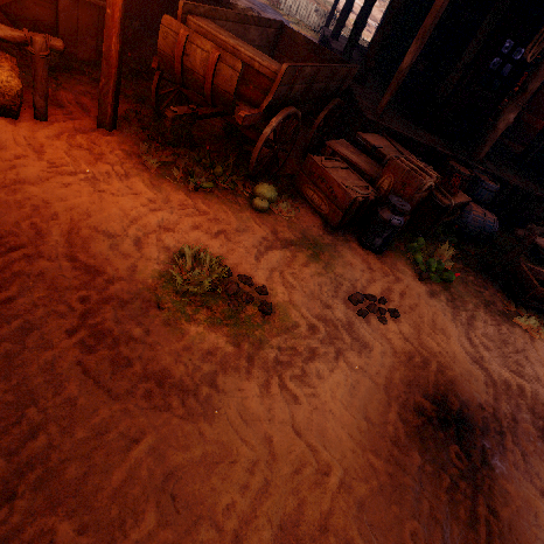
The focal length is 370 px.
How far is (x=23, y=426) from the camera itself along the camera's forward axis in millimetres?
2254

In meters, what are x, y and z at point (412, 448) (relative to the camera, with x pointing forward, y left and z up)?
(3.19, -1.24, -1.56)

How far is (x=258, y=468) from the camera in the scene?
2.59 m

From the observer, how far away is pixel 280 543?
7.53 feet

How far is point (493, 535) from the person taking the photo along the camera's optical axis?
9.38 ft

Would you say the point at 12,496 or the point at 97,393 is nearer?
the point at 12,496

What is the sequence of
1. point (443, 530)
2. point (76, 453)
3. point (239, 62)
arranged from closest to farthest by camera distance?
1. point (76, 453)
2. point (443, 530)
3. point (239, 62)

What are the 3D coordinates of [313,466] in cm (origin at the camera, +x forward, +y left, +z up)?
(274, -31, -147)

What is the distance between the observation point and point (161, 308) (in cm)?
331

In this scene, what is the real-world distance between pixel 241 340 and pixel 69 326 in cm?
138

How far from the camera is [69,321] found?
2885mm

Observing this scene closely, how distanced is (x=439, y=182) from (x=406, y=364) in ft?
12.0

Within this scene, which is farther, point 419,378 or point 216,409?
point 419,378

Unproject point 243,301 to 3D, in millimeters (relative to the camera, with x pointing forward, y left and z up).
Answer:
(3731, 282, -307)

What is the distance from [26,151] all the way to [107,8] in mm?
1805

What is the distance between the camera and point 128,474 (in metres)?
2.26

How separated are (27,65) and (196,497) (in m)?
6.26

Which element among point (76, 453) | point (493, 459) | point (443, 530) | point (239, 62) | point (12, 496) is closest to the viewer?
point (12, 496)

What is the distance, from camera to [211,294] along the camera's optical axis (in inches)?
144

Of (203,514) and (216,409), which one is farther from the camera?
(216,409)

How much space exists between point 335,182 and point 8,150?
3.90 meters

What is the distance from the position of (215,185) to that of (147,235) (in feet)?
5.00

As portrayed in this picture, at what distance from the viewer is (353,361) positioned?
3.70 meters
